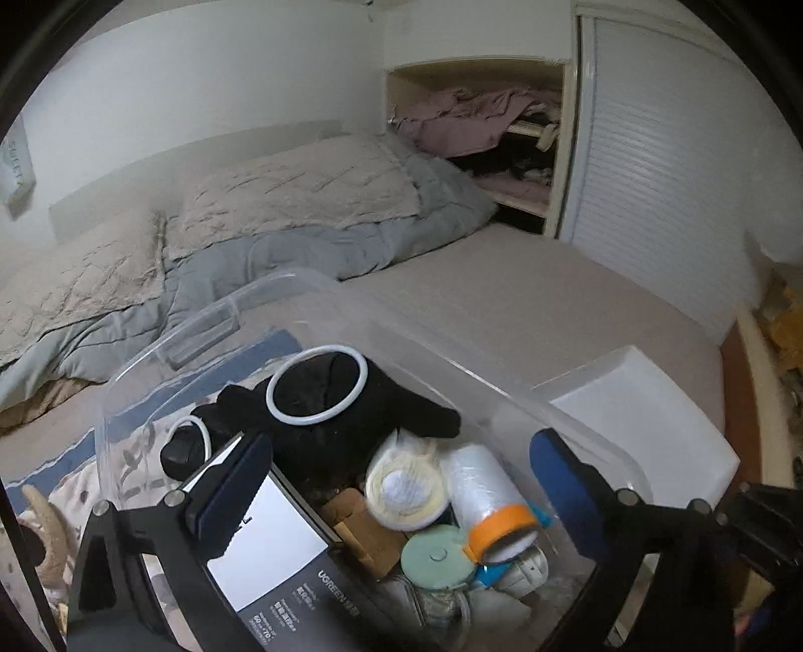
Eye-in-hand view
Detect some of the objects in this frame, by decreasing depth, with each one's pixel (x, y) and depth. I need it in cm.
- pink cloth: [504, 183]; 97.1 cm
- pink cloth: [454, 123]; 88.3 cm
- gray blanket: [453, 208]; 83.9 cm
- beige quilted pillow: [343, 182]; 73.1 cm
- clear plastic storage bin: [278, 316]; 30.6 cm
- white ring: [307, 354]; 25.4 cm
- white tape roll: [405, 490]; 18.0 cm
- brown cardboard box: [378, 548]; 15.7 cm

